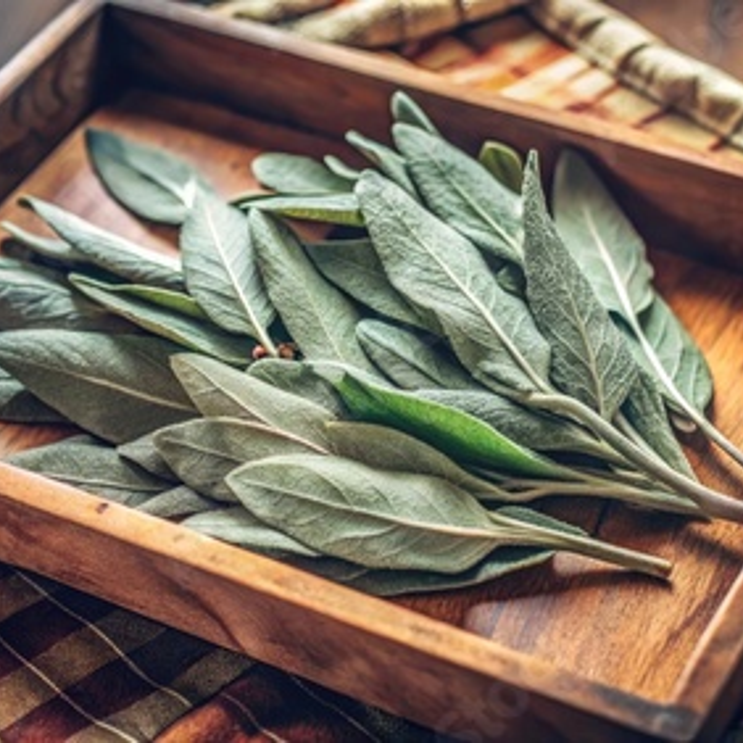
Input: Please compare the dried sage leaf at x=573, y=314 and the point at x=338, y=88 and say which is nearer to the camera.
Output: The dried sage leaf at x=573, y=314.
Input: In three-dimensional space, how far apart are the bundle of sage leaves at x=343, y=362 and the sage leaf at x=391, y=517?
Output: Around 4.7 cm.
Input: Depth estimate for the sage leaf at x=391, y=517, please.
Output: Around 51.2 cm.
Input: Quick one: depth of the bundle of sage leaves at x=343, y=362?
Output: Around 54.3 cm.
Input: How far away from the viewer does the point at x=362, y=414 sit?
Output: Around 52.9 cm.
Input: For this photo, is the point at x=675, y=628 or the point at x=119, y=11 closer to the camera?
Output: The point at x=675, y=628.
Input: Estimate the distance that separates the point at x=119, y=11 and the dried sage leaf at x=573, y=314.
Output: Around 17.5 cm.
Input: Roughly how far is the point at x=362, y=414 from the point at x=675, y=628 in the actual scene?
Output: Around 8.2 cm.
